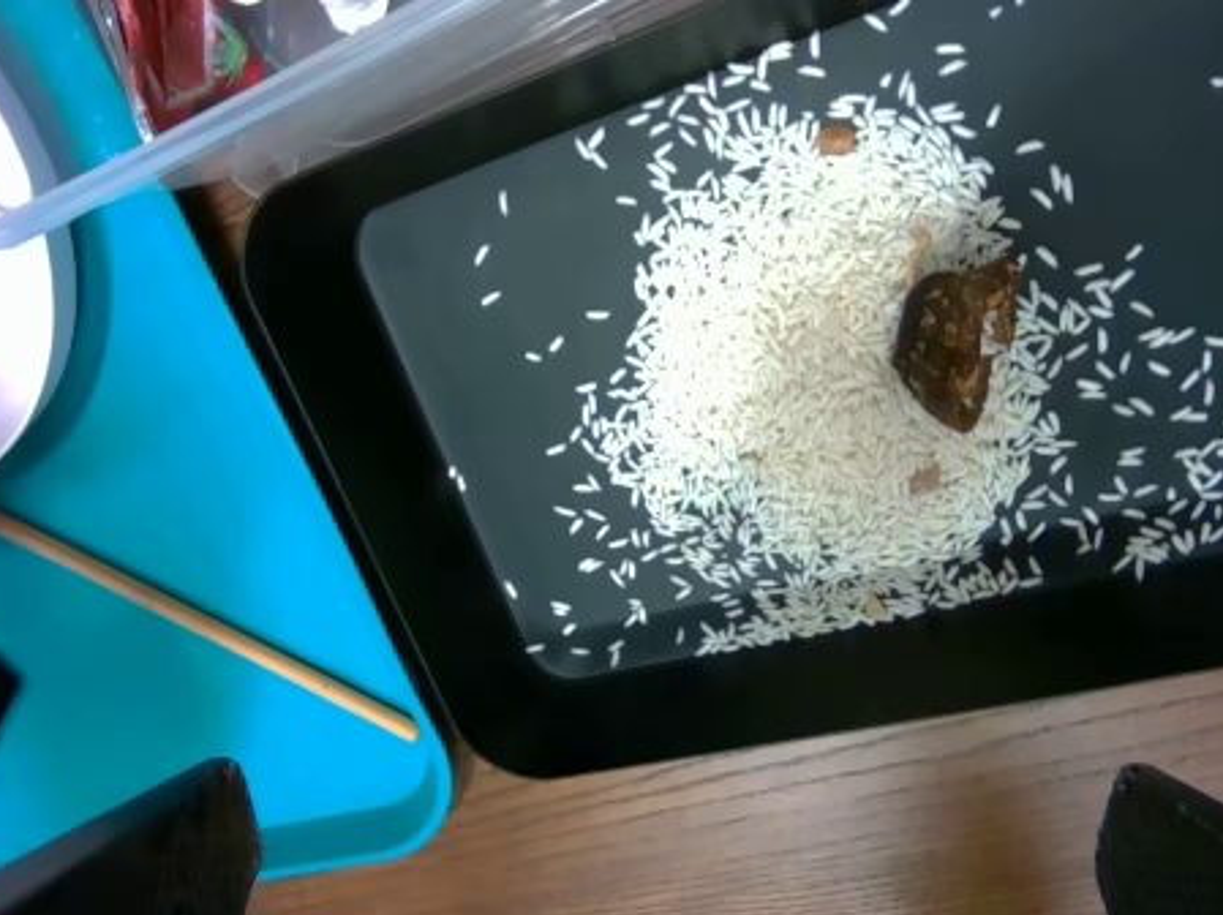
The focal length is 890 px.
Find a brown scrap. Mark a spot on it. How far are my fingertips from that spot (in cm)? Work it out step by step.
Where the fingertips would meet: pixel (671, 811), depth ≈ 9.5 cm
Brown scrap: pixel (957, 322), depth ≈ 21.7 cm
Ahead = object depth − fingertip depth = 21.7 − 9.5 = 12.2 cm
Right of the fingertips ≈ 7.0 cm
Down from the fingertips ≈ -7.5 cm
Distance = √(ahead² + right² + down²) = √(12.2² + 7.0² + (-7.5)²) = 15.9 cm
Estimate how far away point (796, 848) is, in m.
0.316
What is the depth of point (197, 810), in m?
0.085
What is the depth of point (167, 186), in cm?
25.2
